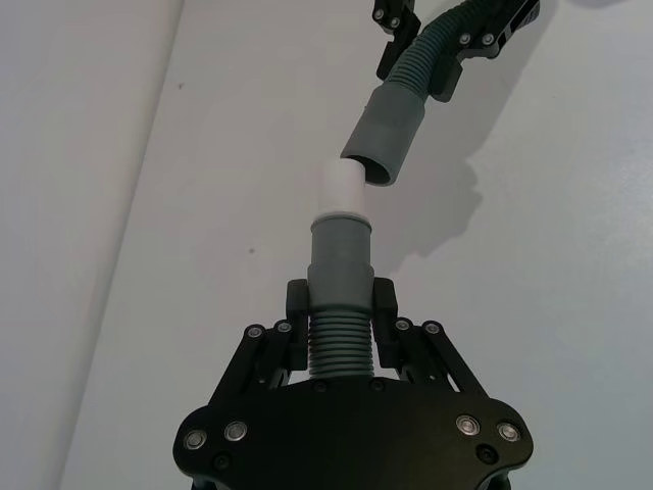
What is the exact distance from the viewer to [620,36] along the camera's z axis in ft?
0.921

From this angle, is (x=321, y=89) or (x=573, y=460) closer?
(x=573, y=460)

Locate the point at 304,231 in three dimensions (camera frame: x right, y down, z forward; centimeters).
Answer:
(-1.8, -1.3, 34.3)

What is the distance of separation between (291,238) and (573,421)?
23.6 centimetres

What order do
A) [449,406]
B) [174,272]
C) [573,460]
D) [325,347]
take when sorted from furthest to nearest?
[174,272] > [573,460] > [325,347] > [449,406]

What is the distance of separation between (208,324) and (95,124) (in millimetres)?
315

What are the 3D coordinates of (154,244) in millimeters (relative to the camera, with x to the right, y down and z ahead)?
(-173, -2, 406)

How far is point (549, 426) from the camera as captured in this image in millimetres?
239

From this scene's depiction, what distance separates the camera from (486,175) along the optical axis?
0.975 feet

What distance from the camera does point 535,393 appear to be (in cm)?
24.8

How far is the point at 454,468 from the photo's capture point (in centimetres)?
8.8

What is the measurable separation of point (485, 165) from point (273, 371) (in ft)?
0.783

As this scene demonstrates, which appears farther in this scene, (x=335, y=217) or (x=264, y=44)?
(x=264, y=44)

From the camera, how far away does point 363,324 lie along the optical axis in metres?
0.151

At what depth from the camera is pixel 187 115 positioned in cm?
46.7

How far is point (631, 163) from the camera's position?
26.4cm

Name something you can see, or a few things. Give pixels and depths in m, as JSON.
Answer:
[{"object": "cuff", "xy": [388, 129], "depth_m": 0.179}, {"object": "spigot", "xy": [342, 189], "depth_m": 0.170}]

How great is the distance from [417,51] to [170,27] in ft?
1.655
